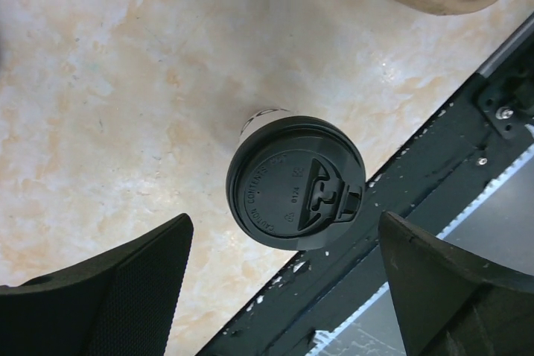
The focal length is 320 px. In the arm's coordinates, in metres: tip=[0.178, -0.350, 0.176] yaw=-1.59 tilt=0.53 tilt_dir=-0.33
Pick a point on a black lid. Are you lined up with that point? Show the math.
Black lid: pixel (296, 174)
Where the gripper would land: (271, 185)
Gap right in the image ≈ 0.015 m
Gap up in the image ≈ 0.006 m
Image right, in the arm's axes = (cos(yaw), sin(yaw)) = (cos(-1.59), sin(-1.59)) = (-0.019, -1.000)
Image up, in the arm's axes = (-sin(yaw), cos(yaw)) = (1.000, -0.019)
Move = gap right × image right + gap up × image up = 0.015 × (-0.019, -1.000) + 0.006 × (1.000, -0.019) = (0.006, -0.015) m
New position = tip + move = (0.178, -0.350) + (0.006, -0.015) = (0.184, -0.365) m
Length of the move = √(0.006² + (-0.015)²) = 0.016 m
Lined up (within 0.02 m)? 0.016 < 0.02, so yes
